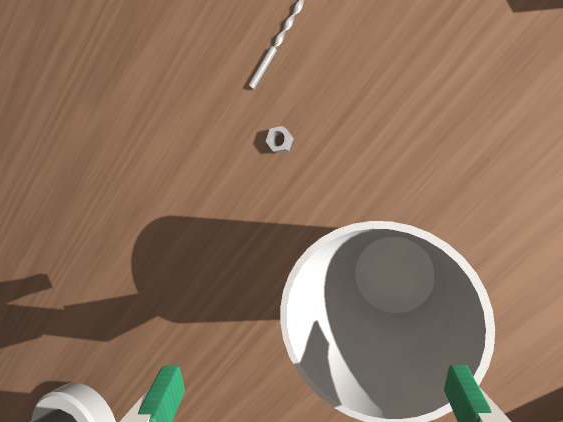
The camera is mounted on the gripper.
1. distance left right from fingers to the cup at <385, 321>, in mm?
Right: 47 mm
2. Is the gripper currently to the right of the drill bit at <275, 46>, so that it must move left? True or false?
True
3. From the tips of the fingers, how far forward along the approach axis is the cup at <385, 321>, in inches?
3.4 in
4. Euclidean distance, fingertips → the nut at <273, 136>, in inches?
6.9 in
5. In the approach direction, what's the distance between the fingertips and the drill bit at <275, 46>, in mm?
182 mm
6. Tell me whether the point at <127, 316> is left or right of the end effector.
Left
